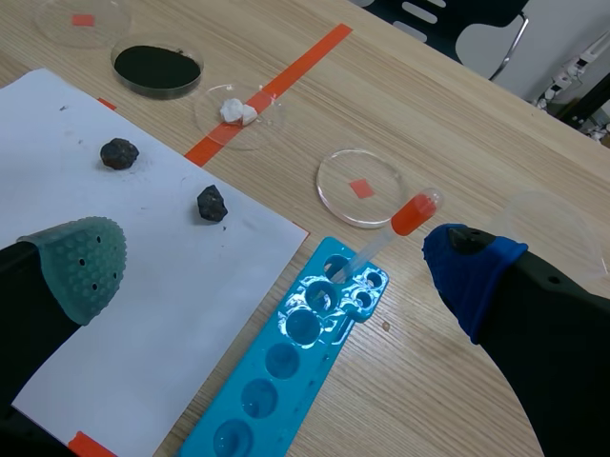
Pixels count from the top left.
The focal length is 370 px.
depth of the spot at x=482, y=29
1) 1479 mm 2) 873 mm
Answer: 1)
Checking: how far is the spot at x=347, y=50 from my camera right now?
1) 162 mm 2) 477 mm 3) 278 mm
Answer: 2)
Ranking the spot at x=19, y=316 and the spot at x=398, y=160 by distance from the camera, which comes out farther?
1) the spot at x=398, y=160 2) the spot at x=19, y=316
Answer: 1)
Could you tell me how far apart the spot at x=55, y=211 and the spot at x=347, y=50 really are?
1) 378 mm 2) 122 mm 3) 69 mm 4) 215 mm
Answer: 1)
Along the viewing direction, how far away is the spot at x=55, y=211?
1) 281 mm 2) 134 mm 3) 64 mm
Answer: 1)
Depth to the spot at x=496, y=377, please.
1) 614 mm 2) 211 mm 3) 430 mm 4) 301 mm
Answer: 4)
